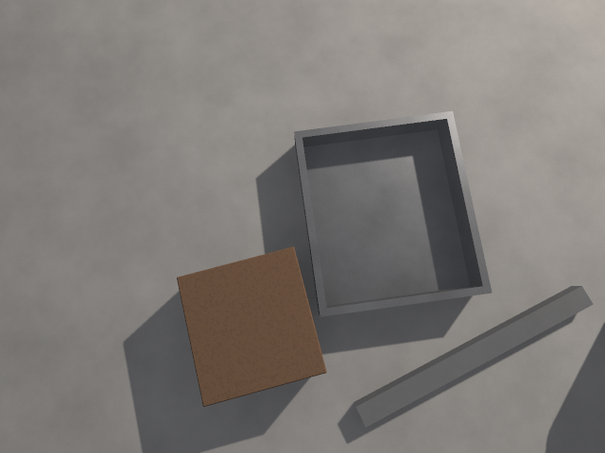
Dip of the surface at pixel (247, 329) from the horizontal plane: 0°
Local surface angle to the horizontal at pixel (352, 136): 89°
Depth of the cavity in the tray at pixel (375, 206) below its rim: 0.021 metres
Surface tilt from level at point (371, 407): 0°
